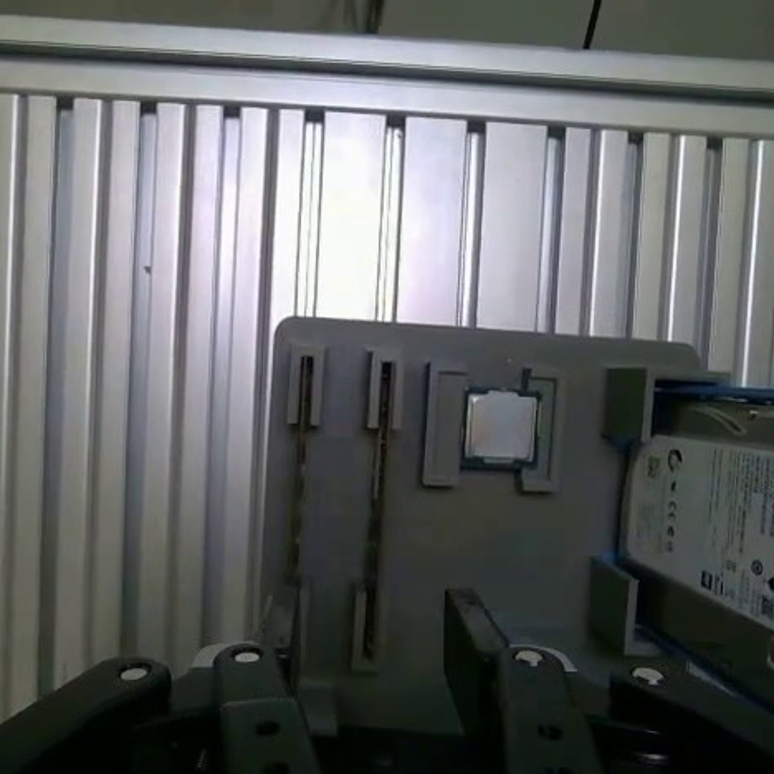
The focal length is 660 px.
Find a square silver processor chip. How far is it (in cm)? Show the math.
Position in the image: (500, 417)
Endpoints: (500, 391), (500, 465)
Apparent size = 465 - 391 = 74 px
True size ≈ 3.4 cm
Depth = focal length · true size / apparent size = 660 · 3.4 / 74 = 30.3 cm
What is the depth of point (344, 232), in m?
0.313
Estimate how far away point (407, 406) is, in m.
0.306
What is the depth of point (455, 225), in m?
0.314
